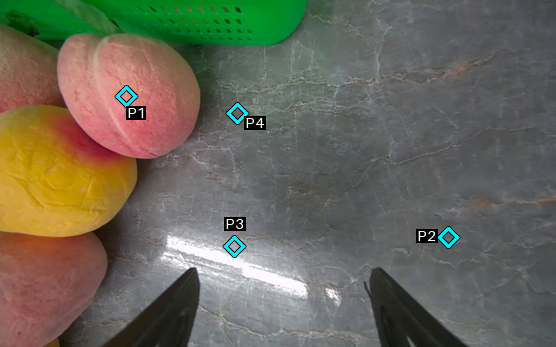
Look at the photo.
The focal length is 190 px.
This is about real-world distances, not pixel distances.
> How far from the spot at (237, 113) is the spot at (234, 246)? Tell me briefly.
Roughly 104 mm.
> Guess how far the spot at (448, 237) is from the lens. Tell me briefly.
149 mm.
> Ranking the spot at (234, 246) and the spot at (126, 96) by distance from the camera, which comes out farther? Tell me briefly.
I think the spot at (234, 246).
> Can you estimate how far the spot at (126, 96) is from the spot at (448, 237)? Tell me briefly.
233 mm
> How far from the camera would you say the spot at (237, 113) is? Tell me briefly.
Its depth is about 166 mm.
